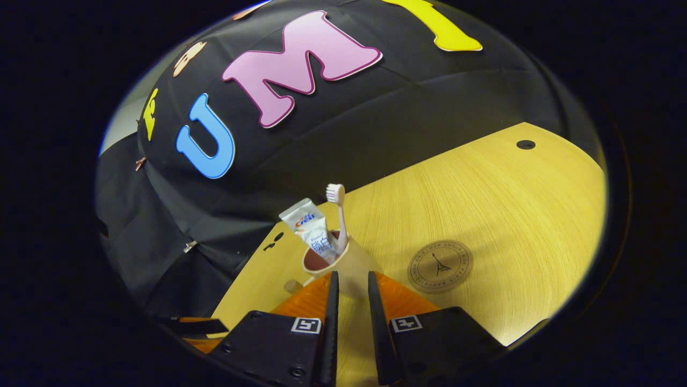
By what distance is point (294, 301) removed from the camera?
95 mm

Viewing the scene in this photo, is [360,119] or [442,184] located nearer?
[442,184]

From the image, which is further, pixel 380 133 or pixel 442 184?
pixel 380 133

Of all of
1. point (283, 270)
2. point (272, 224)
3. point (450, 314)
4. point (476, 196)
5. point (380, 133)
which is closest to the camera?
point (450, 314)

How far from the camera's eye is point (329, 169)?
1.651 ft

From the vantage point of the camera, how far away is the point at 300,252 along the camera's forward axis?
38.9 centimetres

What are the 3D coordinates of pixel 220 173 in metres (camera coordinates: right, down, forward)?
(-0.468, -0.107, 0.522)

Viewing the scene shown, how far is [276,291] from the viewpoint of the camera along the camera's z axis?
316 mm

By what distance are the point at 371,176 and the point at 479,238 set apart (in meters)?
0.377

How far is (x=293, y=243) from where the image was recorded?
0.453 meters

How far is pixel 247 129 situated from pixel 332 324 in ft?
1.750

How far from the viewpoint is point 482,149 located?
0.318m

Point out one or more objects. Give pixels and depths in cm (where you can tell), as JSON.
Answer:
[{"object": "coaster", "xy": [440, 264], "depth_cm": 18.8}, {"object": "cup", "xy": [333, 266]}]

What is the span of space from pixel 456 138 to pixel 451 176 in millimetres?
167

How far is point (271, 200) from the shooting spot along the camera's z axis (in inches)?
24.31

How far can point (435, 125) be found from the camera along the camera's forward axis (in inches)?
14.57

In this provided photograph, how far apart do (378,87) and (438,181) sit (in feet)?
0.921

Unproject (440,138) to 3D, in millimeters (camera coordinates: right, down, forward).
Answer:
(260, -184, 395)
